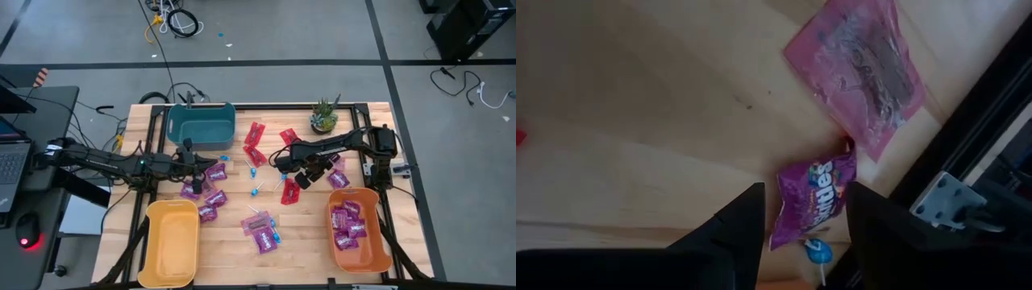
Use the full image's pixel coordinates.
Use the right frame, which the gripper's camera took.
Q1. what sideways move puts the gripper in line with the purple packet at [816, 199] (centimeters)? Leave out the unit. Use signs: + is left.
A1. -1.5

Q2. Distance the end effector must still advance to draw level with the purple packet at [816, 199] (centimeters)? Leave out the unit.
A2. 5.2

